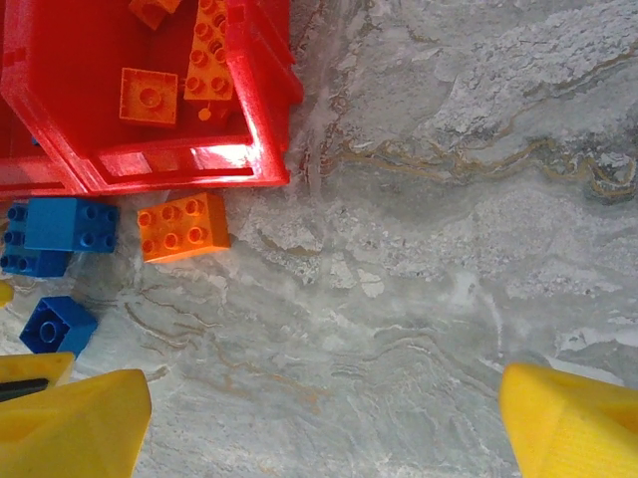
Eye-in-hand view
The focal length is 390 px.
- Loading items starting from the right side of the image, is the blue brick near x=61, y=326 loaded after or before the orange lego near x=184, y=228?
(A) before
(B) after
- B
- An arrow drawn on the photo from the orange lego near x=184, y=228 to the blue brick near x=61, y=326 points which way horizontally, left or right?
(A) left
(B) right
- A
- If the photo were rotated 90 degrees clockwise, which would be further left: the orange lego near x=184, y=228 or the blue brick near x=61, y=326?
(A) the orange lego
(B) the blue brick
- B
